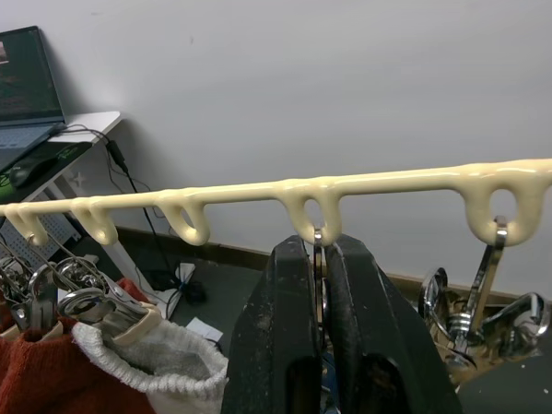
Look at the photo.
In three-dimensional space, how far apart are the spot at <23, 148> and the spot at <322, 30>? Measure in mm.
The 3D distance between the spot at <23, 148> and the spot at <322, 30> comes to 776 millimetres.
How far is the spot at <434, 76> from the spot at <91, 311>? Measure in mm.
Straight-line distance, the spot at <434, 76> to the spot at <91, 311>: 585 millimetres.
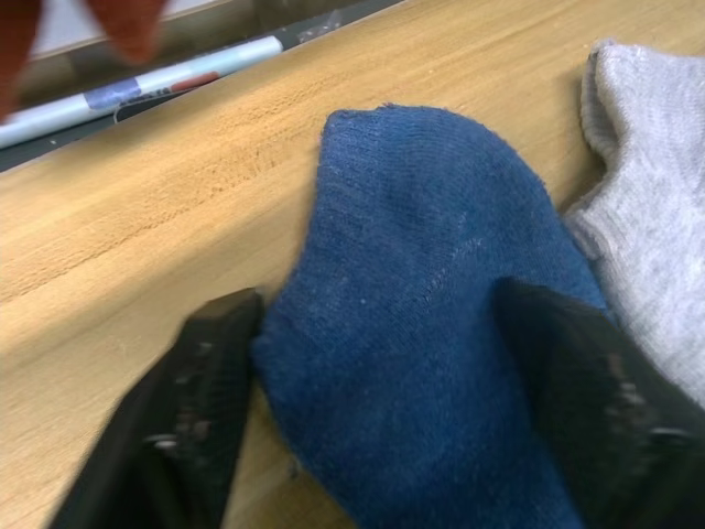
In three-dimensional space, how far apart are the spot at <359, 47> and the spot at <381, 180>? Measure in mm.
The 3D distance between the spot at <359, 47> and the spot at <381, 180> comes to 54 millimetres.
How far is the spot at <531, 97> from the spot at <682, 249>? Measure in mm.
Straight-line distance, the spot at <531, 97> to the spot at <682, 249>: 64 millimetres.
